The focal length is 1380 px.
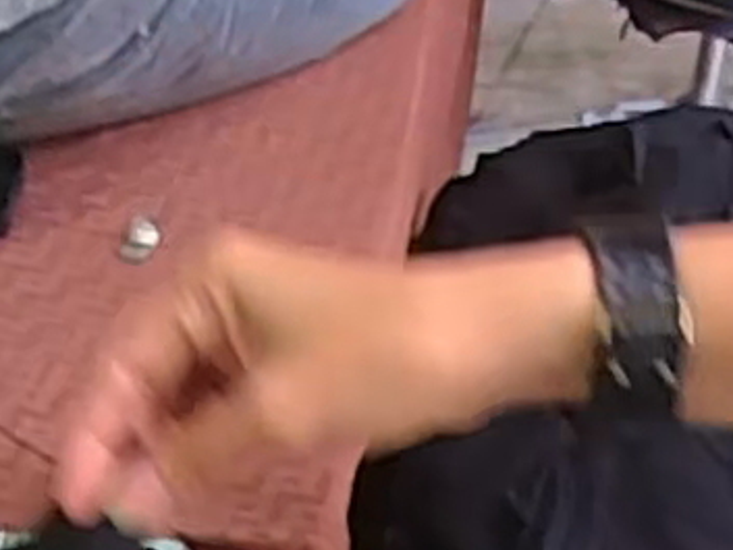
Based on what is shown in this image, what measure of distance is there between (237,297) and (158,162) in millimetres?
292

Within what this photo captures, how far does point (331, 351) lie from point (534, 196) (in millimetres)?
411

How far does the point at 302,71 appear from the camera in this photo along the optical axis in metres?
0.708

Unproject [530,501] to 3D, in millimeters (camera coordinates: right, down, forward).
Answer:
(71, 99, 621)

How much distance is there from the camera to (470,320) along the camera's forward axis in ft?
1.284

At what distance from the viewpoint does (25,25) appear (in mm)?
562

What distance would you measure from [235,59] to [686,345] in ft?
1.111

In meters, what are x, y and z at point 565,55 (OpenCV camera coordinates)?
(0.229, -0.255, 1.605)

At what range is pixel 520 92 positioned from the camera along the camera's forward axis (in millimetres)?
1629

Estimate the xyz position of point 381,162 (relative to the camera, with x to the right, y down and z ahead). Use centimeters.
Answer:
(0.7, -5.5, 68.2)

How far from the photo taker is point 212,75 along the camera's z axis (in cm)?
67.1

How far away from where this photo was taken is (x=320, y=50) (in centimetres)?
71.4

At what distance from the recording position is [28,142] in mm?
667

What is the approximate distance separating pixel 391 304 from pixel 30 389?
0.770 feet

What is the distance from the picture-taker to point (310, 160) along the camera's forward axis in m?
0.677

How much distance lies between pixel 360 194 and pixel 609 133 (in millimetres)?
237

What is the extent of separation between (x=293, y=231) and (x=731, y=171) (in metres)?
0.277

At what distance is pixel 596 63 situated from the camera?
1623mm
